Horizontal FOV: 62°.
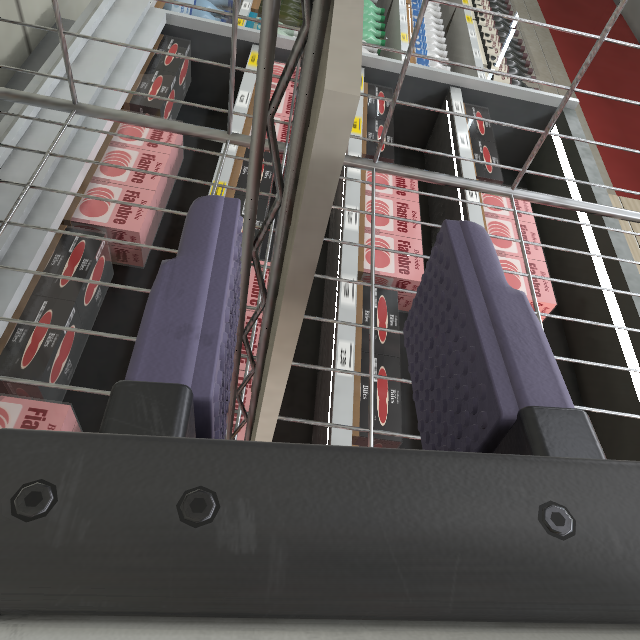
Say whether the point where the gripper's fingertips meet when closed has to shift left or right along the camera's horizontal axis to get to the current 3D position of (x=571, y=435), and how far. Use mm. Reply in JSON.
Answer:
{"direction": "right", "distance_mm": 35}

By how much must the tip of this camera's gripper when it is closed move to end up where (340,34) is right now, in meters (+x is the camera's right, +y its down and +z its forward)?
(0.002, -0.059, 0.002)

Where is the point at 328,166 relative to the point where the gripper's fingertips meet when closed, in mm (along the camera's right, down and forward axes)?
(-1, -26, 1)

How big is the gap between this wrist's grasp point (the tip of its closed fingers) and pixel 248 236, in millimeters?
116

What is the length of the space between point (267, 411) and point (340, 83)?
0.151 m

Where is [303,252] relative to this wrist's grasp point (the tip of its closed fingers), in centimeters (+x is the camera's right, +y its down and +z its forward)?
(-0.8, -0.8, 2.5)

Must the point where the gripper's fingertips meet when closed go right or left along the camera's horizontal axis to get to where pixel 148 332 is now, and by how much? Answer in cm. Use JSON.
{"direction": "left", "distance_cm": 3.0}

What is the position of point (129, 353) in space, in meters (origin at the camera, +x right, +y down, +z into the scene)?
(-0.483, 0.085, 1.357)

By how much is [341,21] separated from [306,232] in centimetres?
5.4

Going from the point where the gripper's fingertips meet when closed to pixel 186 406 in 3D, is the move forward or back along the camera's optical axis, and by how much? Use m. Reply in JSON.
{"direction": "back", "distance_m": 0.054}

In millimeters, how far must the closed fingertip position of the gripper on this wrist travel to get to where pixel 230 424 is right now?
284

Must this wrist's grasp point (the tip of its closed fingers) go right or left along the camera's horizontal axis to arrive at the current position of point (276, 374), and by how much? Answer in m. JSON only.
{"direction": "left", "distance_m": 0.020}

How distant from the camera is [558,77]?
3.758m

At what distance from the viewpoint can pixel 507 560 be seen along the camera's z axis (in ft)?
0.201

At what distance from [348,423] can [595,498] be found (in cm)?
98.7

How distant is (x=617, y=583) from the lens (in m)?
0.061

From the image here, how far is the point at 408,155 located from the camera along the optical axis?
2.078m

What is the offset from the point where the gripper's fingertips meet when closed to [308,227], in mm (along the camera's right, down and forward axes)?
(-6, -14, 17)

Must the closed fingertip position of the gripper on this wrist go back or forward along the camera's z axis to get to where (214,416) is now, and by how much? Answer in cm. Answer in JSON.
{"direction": "back", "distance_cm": 4.5}

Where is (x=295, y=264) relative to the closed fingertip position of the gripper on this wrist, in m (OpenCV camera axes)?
(-0.010, -0.005, 0.029)
